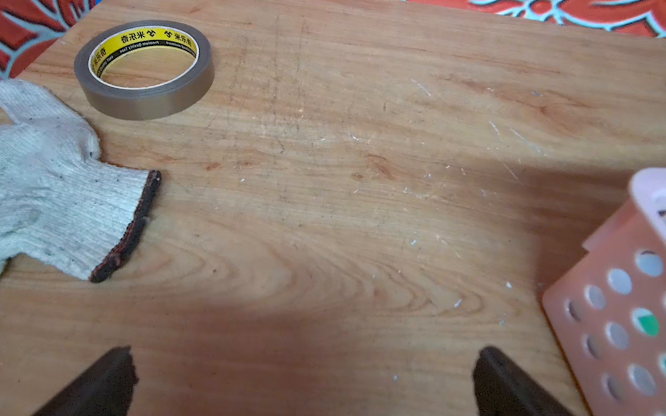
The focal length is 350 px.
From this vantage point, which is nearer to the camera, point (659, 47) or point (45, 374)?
point (45, 374)

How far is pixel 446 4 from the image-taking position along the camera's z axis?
1.347 ft

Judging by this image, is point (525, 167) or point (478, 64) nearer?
point (525, 167)

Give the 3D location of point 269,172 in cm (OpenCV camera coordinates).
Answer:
(-4.2, -2.2, 22.5)

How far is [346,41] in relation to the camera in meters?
0.323

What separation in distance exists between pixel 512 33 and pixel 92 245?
1.365ft

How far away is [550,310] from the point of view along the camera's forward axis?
7.64 inches

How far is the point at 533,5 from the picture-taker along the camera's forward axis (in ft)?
1.351

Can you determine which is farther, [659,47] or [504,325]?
[659,47]

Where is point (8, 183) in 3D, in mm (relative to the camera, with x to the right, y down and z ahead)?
(-186, -13, 179)

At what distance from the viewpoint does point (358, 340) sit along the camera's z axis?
7.00 inches

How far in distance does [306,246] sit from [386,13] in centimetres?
28.1

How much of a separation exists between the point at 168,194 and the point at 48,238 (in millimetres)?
63

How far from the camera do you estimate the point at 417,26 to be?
1.165ft

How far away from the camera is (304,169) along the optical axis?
23.0 centimetres

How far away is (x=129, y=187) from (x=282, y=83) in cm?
14.6

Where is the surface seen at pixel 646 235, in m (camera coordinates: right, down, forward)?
(0.113, 0.008, 0.140)

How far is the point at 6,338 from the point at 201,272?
8.9 cm

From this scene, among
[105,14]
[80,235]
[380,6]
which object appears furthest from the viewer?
[380,6]

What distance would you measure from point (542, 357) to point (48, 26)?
0.490m

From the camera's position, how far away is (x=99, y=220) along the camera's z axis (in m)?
0.178

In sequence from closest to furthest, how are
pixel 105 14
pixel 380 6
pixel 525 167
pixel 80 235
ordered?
pixel 80 235
pixel 525 167
pixel 105 14
pixel 380 6

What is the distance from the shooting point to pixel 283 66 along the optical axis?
29.0 cm
